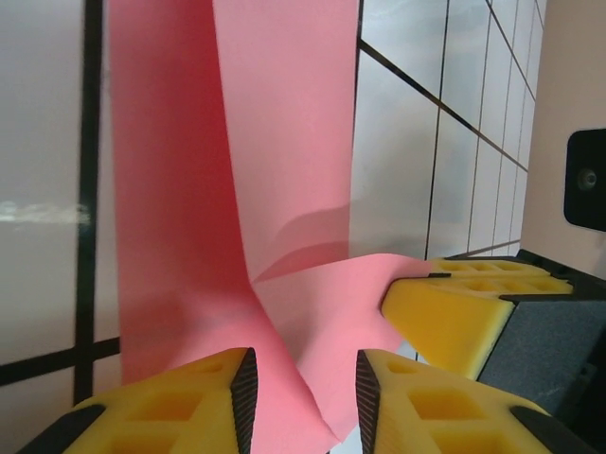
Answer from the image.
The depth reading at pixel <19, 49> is 0.065 m.
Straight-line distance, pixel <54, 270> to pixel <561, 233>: 0.666 m.
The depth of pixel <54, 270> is 0.072 m.
